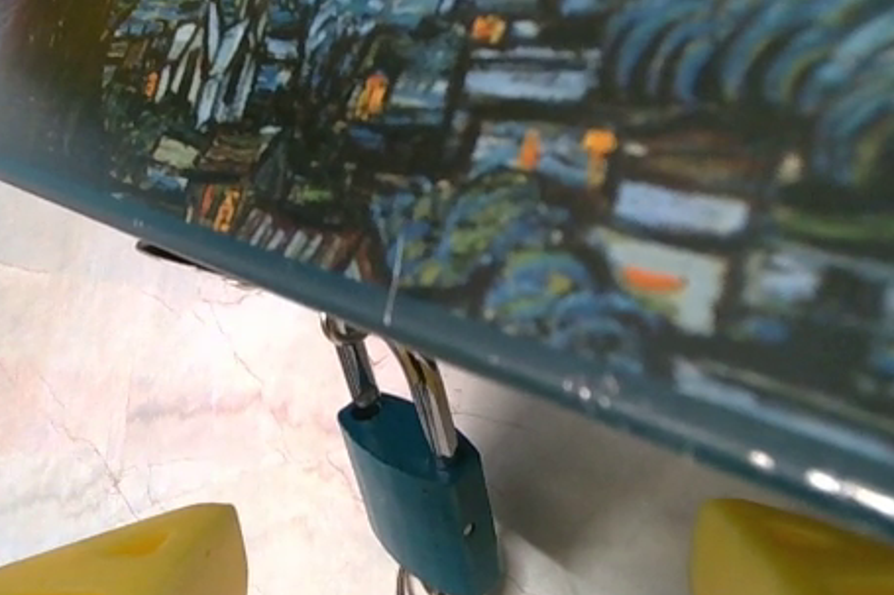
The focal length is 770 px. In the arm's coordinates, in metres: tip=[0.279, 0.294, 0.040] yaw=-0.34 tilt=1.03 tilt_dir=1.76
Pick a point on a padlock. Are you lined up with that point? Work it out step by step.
Padlock: pixel (423, 493)
Going straight down, the gripper lands at: (598, 541)
Offset right in the image ≈ -0.010 m
Offset up in the image ≈ 0.006 m
Image right, in the arm's axes = (cos(yaw), sin(yaw)) = (cos(-0.34), sin(-0.34)) = (0.943, -0.333)
Image up, in the arm's axes = (-sin(yaw), cos(yaw)) = (0.333, 0.943)
Move = offset right × image right + offset up × image up = -0.010 × (0.943, -0.333) + 0.006 × (0.333, 0.943) = (-0.007, 0.009) m
New position = tip + move = (0.279, 0.294) + (-0.007, 0.009) = (0.272, 0.303) m
Length of the move = √((-0.007)² + 0.009²) = 0.011 m
Lined up (within 0.02 m)? 0.011 < 0.02, so yes
